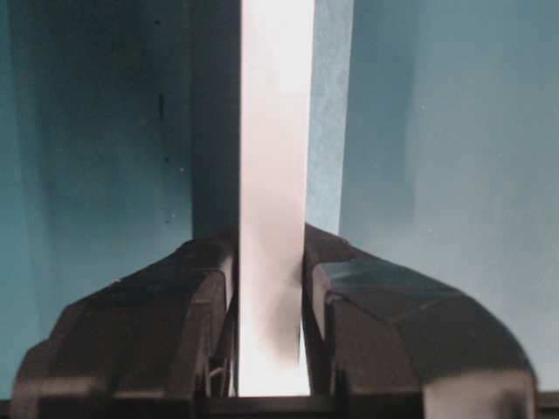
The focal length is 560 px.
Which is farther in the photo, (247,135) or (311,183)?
(311,183)

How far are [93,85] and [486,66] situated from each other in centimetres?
10.8

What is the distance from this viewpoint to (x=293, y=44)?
0.12 metres

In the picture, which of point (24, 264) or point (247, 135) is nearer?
point (247, 135)

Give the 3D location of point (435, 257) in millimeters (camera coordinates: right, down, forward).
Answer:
(50, 15, 167)

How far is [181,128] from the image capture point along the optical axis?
0.504 feet

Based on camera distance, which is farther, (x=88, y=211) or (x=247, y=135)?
(x=88, y=211)

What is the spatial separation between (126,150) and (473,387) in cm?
11.9

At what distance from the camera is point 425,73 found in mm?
154

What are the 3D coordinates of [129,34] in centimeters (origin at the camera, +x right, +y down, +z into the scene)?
(-3.7, -4.6, 14.8)

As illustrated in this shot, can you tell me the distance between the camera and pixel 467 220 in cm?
16.5

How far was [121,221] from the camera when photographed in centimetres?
16.1

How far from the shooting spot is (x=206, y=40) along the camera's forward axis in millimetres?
147

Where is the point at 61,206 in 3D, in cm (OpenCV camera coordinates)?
(-6.0, 0.0, 15.9)

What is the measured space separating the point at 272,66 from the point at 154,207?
0.06 m

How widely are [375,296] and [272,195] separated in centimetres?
4.7

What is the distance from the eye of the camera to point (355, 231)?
0.544ft

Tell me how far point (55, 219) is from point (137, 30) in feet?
0.19

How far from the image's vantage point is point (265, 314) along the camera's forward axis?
0.13 metres

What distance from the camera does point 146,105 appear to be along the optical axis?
15.2cm
